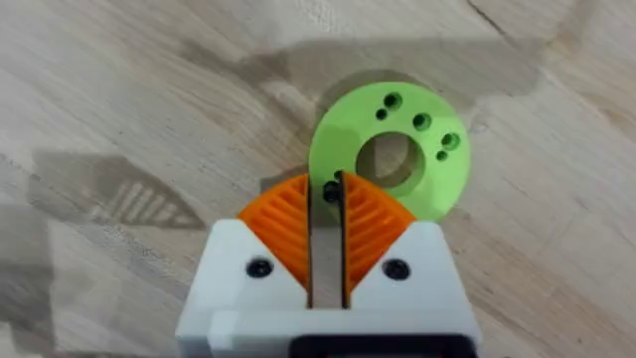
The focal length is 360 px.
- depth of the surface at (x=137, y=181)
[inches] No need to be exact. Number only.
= 9
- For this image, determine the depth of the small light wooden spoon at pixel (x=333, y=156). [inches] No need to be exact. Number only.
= not in view
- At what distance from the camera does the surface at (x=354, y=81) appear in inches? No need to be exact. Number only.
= 8
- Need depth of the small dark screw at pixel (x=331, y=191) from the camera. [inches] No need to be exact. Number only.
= 8
